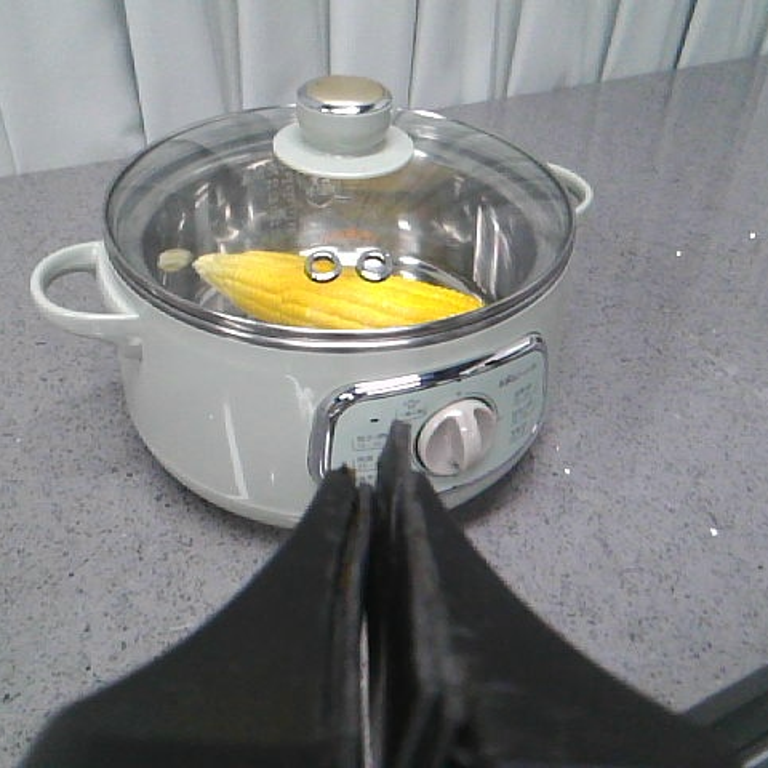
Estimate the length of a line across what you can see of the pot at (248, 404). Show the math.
True span ≈ 23.4 cm
Edge pixels: (106, 208), (546, 406)
Span in the image = √((546 - 106)² + (406 - 208)²) = 482 px
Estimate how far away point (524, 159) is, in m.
0.441
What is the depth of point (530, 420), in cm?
37.4
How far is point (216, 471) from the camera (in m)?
0.369
